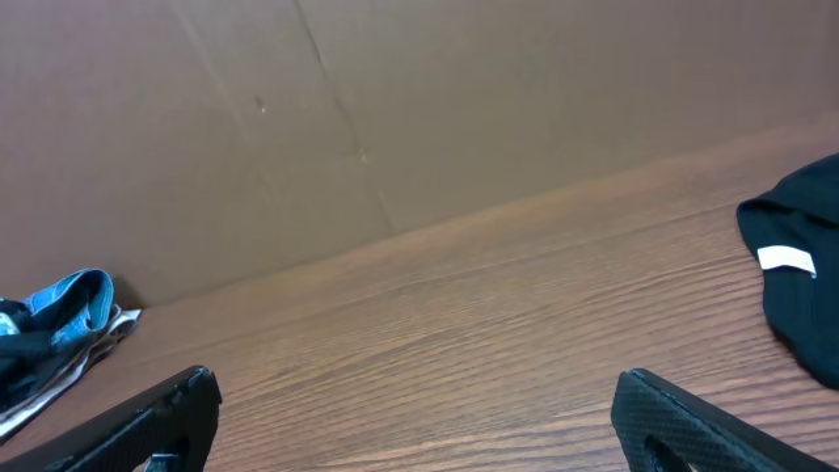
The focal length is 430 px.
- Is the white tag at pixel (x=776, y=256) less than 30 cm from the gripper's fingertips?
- no
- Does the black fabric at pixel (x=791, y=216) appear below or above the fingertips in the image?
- above
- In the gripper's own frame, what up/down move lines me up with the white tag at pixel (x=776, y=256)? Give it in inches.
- down: 3.5 in
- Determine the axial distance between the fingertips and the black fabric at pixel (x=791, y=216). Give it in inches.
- approx. 10.9 in
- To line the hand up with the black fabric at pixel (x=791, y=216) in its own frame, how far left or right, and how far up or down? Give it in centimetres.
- right: 33.1 cm and down: 6.9 cm
